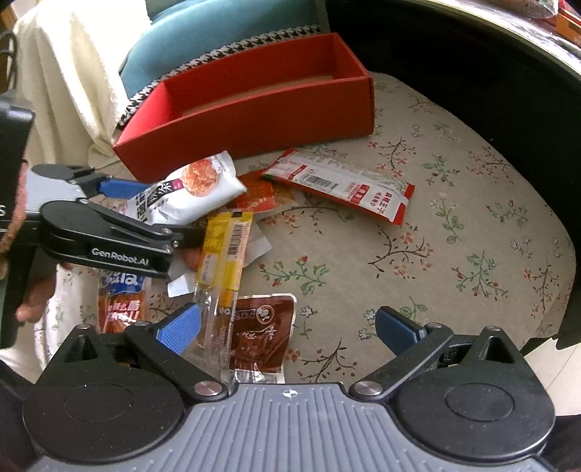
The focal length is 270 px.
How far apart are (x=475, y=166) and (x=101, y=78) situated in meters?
0.51

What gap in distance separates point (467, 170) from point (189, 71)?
403 mm

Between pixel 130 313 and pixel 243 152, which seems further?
pixel 243 152

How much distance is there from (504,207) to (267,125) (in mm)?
249

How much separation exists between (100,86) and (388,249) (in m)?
0.45

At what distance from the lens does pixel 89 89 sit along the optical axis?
0.28m

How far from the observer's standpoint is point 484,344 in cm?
6.8

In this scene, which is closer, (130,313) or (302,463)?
(302,463)

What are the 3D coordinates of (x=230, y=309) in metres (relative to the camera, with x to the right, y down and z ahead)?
(-0.040, 0.043, 0.179)

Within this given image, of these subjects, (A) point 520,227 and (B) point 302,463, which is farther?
(A) point 520,227

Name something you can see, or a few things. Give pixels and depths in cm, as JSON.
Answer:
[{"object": "red-and-white packet", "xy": [341, 185], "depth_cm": 21.8}, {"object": "brown sauce-style pouch", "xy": [260, 327], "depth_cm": 18.2}, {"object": "white packet", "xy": [189, 192], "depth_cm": 21.1}, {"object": "red box", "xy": [254, 109], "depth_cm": 23.1}, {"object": "yellow stick", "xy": [223, 251], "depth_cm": 19.7}, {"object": "blue-and-orange packet", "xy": [122, 301], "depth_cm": 19.5}]

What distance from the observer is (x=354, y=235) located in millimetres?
218

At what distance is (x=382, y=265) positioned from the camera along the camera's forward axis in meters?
0.20

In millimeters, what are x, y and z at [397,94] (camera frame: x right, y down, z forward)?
(144, -201, 299)

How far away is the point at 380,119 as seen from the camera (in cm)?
27.8

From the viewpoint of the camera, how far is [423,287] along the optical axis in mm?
190

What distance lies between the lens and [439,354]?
0.07 metres

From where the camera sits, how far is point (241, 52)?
0.32 m
